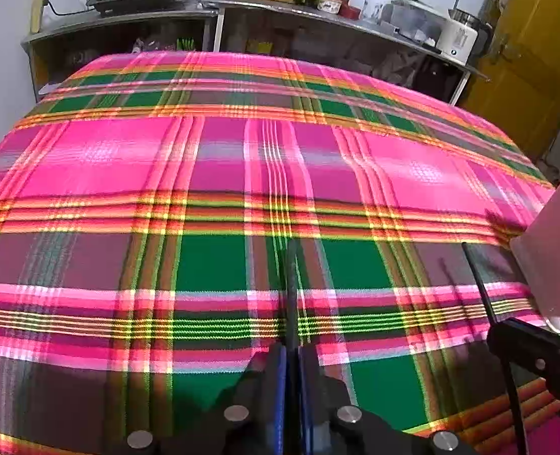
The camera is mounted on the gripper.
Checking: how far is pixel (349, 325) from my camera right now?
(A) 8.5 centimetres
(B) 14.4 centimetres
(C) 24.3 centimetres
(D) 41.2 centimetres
(B)
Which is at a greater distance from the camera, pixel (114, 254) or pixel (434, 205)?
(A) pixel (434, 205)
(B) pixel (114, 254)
(A)
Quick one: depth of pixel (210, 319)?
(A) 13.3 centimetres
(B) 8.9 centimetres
(A)
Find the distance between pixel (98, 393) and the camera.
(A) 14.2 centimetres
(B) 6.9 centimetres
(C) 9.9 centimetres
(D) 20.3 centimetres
(C)
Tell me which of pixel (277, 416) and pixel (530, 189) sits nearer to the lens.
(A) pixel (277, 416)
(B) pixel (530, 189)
(A)
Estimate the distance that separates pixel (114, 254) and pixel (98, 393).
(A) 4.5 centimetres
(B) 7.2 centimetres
(B)
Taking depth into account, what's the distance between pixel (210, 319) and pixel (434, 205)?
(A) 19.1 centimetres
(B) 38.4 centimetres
(A)
